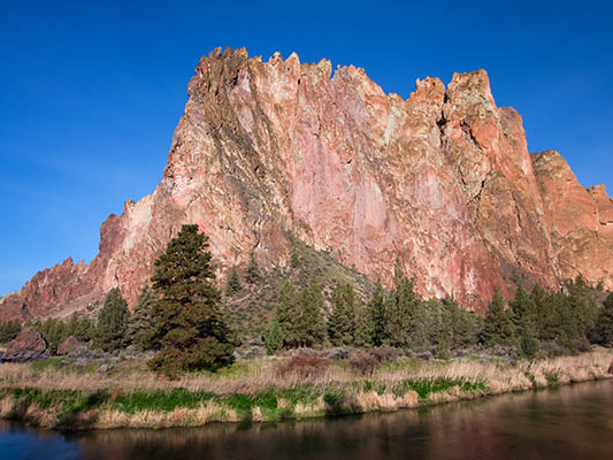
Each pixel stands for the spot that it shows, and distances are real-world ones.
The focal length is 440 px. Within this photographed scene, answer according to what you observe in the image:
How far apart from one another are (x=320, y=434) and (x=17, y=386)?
51.3ft

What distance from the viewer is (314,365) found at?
27.9 metres

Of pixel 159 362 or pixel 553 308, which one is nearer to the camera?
pixel 159 362

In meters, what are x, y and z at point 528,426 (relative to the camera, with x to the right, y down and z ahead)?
(9.81, 8.68, 19.74)

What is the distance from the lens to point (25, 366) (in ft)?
94.9

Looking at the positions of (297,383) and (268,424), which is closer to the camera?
(268,424)

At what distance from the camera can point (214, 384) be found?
72.8 feet

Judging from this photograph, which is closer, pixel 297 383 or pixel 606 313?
pixel 297 383

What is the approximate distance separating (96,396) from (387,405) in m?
13.8

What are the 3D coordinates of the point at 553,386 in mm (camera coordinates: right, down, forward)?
(17481, 11112, 31606)

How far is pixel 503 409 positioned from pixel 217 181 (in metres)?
53.9

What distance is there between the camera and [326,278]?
230 feet

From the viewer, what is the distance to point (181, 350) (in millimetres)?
26469

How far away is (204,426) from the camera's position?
19.0m

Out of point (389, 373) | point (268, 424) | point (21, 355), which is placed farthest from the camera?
point (21, 355)

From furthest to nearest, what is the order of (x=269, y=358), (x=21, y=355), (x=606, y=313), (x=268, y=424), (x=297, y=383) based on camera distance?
(x=606, y=313) → (x=21, y=355) → (x=269, y=358) → (x=297, y=383) → (x=268, y=424)

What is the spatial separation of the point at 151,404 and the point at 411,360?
2114 centimetres

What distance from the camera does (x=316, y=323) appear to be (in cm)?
4611

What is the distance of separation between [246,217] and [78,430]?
52.4 m

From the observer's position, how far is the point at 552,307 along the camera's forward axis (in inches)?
2516

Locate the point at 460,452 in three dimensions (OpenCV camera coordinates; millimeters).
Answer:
(5442, 7872, 15746)

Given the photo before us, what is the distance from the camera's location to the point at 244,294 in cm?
6082

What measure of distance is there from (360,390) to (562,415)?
9923mm
